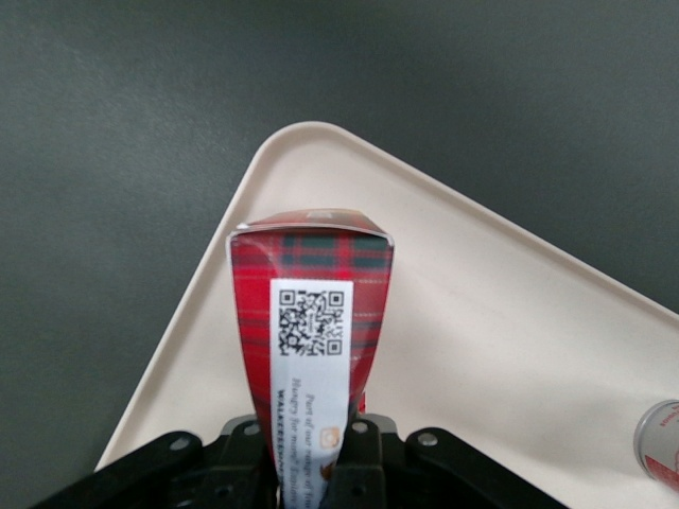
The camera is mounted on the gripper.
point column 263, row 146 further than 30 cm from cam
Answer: no
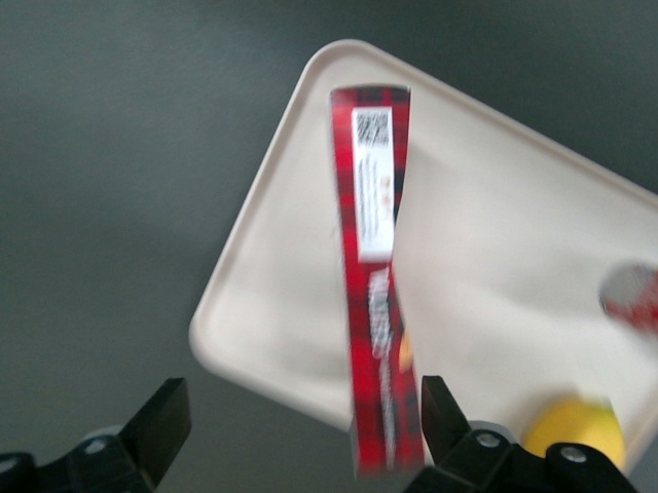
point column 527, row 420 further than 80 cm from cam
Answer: no
